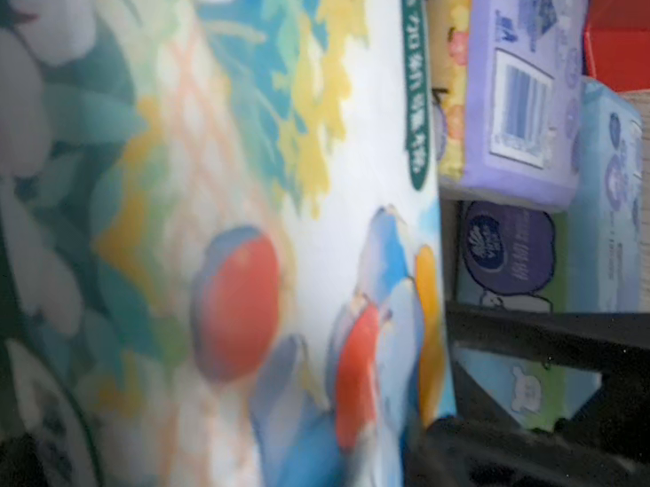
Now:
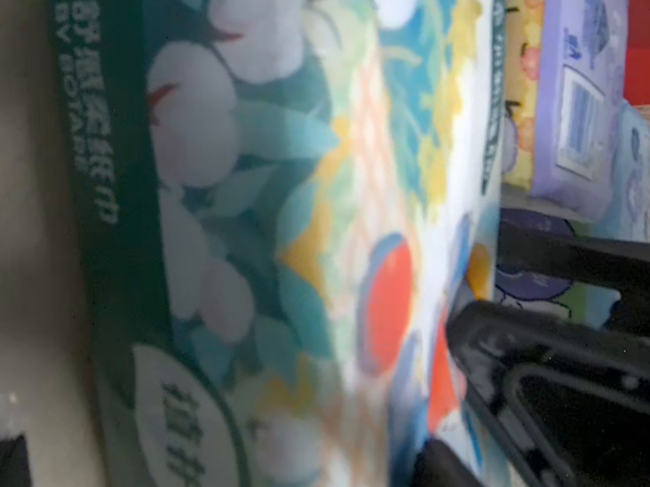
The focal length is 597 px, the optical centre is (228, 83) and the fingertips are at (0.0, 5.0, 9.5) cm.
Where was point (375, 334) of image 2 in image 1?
[220, 334]
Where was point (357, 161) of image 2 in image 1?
[175, 144]
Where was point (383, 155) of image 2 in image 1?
[218, 139]
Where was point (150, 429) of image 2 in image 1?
[33, 425]
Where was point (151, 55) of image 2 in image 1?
out of view
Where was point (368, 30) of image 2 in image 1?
[180, 4]
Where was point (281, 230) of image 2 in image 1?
[94, 219]
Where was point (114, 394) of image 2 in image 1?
[5, 397]
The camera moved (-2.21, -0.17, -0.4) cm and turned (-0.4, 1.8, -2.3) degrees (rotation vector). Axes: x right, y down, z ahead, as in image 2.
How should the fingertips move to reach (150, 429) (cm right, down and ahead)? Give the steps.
Match in image 1: (33, 425)
Lens distortion: small
With the camera's turn undone = (33, 425) rotated by (0.4, -1.8, 2.3) degrees = (-1, 415)
Parallax in x = -1 − 150 = -151 px
Pixels from centre = -1 − 228 = -229 px
Depth = (focal length × move right − pixels from centre × move ahead) ÷ parallax = (597 × (-2.21) − (-229) × (-0.4)) ÷ (-151) = (-1319.37 − 91.6) ÷ (-151) = -1410.97 ÷ (-151) = 9.3 cm
Right of the camera ≈ -1.2 cm
Down from the camera ≈ 5.1 cm
Offset = (right, down, depth) − fingertips = (-1.2, 5.1, 9.3) − (0.0, 5.0, 9.5) = (-1.2, 0.1, -0.2) cm
Would the fingertips close on that exact spot? yes
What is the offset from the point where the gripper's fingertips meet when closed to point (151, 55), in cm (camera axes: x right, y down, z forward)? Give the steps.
Match in image 1: out of view, so can't triangulate
Estimated depth ≈ 8.0 cm
Right of the camera = (x − centre x) × depth ÷ focal length = (151 − 228) × 8.0 ÷ 597 = -1.0 cm
Down from the camera = (y − centre y) × depth ÷ focal length = (55 − 83) × 8.0 ÷ 597 = -0.4 cm
Offset = (right, down, depth) − fingertips = (-1.0, -0.4, 8.0) − (0.0, 5.0, 9.5) = (-1.0, -5.4, -1.5) cm
Would the fingertips close on that exact spot? no
